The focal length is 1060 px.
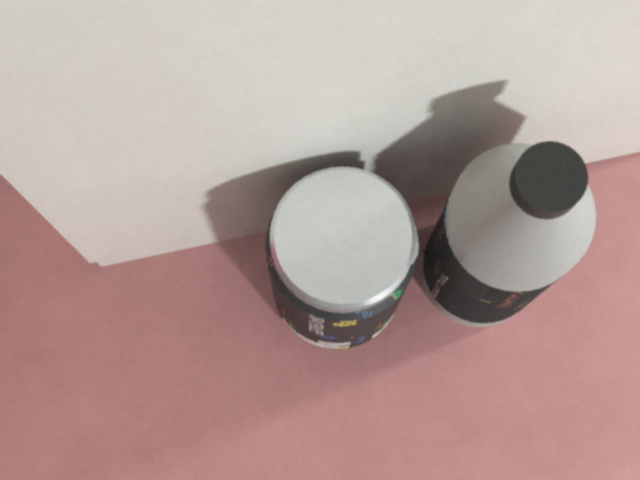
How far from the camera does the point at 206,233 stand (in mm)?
601

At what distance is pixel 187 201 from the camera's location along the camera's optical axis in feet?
1.74

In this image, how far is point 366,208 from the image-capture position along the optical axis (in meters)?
0.49

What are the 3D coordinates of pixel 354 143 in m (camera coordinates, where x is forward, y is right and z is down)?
(0.499, 0.016, -0.045)

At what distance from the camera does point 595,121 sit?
21.82 inches

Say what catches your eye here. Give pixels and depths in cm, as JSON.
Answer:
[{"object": "jar", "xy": [340, 256], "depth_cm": 48.8}]

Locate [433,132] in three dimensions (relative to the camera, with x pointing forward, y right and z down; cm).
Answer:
(51.0, 5.4, -5.2)

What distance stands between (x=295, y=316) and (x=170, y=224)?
0.09 metres

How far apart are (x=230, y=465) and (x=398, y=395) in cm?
10.3

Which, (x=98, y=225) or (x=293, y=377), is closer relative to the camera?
(x=98, y=225)

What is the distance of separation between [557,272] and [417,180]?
0.13 metres

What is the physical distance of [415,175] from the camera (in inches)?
22.81

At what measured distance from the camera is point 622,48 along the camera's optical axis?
1.484 ft

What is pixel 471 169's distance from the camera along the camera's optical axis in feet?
1.61

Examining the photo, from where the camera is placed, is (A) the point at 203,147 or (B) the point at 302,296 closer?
(A) the point at 203,147

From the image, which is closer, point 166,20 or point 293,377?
point 166,20

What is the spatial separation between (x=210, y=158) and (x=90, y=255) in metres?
0.15

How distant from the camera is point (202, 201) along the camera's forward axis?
0.54 m
